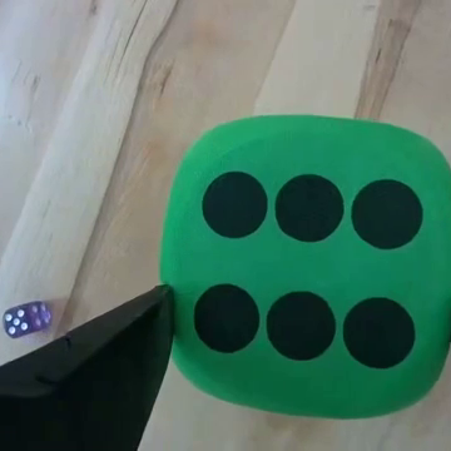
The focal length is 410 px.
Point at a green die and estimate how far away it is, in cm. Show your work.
Pixel: (311, 242)
Edge pixels: (297, 414), (323, 118)
Size in pixels = √((323 − 297)² + (414 − 118)²) = 297 px
Actual size ≈ 7.5 cm
Depth = focal length × actual size ÷ size in pixels = 410 × 7.5 ÷ 297 = 10.4 cm
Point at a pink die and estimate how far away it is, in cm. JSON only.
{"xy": [26, 318], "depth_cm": 17.8}
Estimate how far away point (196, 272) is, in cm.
10.4
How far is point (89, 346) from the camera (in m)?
0.070
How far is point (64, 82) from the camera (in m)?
0.195
